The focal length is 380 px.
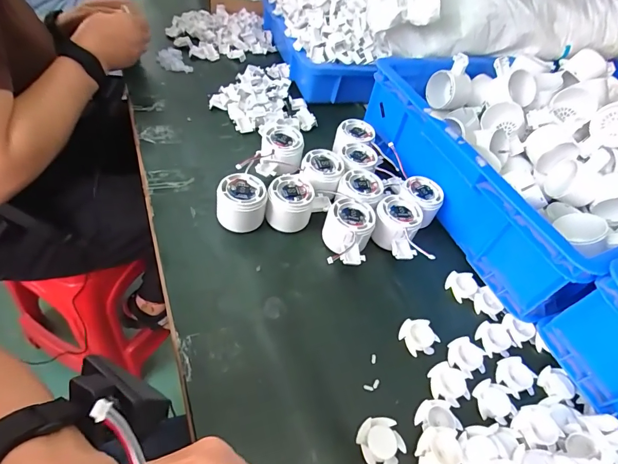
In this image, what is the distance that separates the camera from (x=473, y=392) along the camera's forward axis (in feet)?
1.29

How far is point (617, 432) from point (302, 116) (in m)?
0.57

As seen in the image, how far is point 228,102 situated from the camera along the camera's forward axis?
2.069 ft

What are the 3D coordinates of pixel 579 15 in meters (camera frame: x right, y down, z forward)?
(0.463, -0.370, 0.658)

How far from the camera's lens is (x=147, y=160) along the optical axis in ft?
1.75

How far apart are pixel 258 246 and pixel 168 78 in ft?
1.30

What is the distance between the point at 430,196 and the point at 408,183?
1.33 inches

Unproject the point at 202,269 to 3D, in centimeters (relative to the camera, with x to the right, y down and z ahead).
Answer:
(-12.0, 4.2, 43.4)

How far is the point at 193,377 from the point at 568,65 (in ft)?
2.49

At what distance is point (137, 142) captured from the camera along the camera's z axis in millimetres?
550

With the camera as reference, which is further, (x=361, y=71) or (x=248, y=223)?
(x=361, y=71)

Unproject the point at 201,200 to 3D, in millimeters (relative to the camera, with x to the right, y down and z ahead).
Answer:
(-139, -40, 495)

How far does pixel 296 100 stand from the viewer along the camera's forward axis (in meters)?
0.68

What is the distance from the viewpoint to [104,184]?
0.66 meters

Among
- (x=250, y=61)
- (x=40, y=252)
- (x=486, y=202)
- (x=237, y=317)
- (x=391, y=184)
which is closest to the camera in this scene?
(x=237, y=317)

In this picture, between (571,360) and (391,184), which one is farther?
(391,184)

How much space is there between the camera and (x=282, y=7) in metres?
0.74

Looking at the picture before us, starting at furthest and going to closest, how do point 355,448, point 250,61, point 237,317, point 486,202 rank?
point 250,61, point 486,202, point 237,317, point 355,448

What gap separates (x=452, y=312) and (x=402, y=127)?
0.925 feet

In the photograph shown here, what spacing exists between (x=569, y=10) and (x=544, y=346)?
0.58 metres

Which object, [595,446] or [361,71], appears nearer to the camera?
[595,446]

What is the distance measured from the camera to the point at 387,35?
623mm

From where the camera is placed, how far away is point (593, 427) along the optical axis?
1.161 feet
